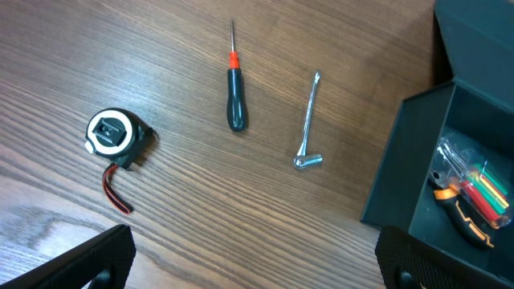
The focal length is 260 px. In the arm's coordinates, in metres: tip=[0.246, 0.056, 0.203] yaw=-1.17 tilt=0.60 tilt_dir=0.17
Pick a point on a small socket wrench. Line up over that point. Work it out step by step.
Small socket wrench: pixel (303, 160)
Going straight down, the gripper lands at: (227, 195)
Offset right in the image ~ 0.090 m
Offset up in the image ~ 0.041 m
Image right, in the arm's axes = (cos(yaw), sin(yaw)) = (cos(-1.17), sin(-1.17)) = (0.390, -0.921)
Image up, in the arm's axes = (-sin(yaw), cos(yaw)) = (0.921, 0.390)
Move = offset right * image right + offset up * image up = 0.090 * (0.390, -0.921) + 0.041 * (0.921, 0.390) = (0.073, -0.067) m
Goal = tip + move = (0.246, 0.056) + (0.073, -0.067) = (0.319, -0.011) m
Length of the move = sqrt(0.073**2 + (-0.067)**2) = 0.099 m
Lined up before moving (within 0.02 m)? 0.099 >= 0.02, so no
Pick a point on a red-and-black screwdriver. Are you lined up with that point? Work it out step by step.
Red-and-black screwdriver: pixel (236, 107)
Going straight down, the gripper lands at: (227, 195)
Offset right in the image ~ 0.007 m
Offset up in the image ~ 0.102 m
Image right, in the arm's axes = (cos(yaw), sin(yaw)) = (cos(-1.17), sin(-1.17)) = (0.390, -0.921)
Image up, in the arm's axes = (-sin(yaw), cos(yaw)) = (0.921, 0.390)
Move = offset right * image right + offset up * image up = 0.007 * (0.390, -0.921) + 0.102 * (0.921, 0.390) = (0.097, 0.033) m
Goal = tip + move = (0.246, 0.056) + (0.097, 0.033) = (0.343, 0.089) m
Length of the move = sqrt(0.097**2 + 0.033**2) = 0.102 m
Lined up (within 0.02 m)? 0.102 >= 0.02, so no
